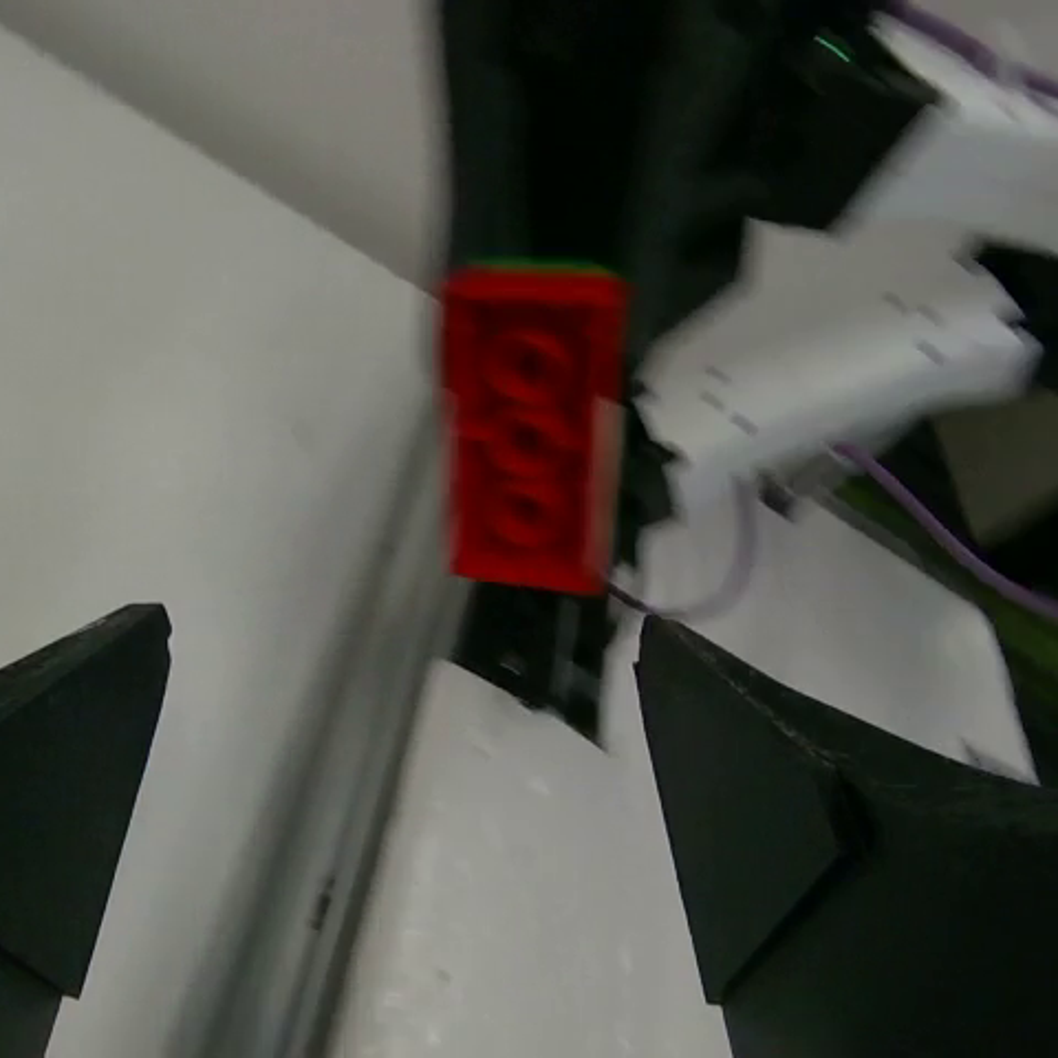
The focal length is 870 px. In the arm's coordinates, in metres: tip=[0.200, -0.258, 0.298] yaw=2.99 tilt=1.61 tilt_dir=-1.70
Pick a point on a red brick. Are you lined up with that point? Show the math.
Red brick: at (532, 430)
Where the gripper would land if lowered vertically: (68, 1002)
Error right in the image ≈ 0.022 m
Error up in the image ≈ 0.051 m
Image right, in the arm's axes = (cos(yaw), sin(yaw)) = (cos(2.99), sin(2.99)) = (-0.989, 0.151)
Image up, in the arm's axes = (-sin(yaw), cos(yaw)) = (-0.151, -0.989)
Move = error right × image right + error up × image up = 0.022 × (-0.989, 0.151) + 0.051 × (-0.151, -0.989) = (-0.029, -0.047) m
Target = tip + move = (0.200, -0.258) + (-0.029, -0.047) = (0.171, -0.305) m
Distance to move = √((-0.029)² + (-0.047)²) = 0.055 m
Lined up (within 0.02 m)? 0.055 ≥ 0.02, so no
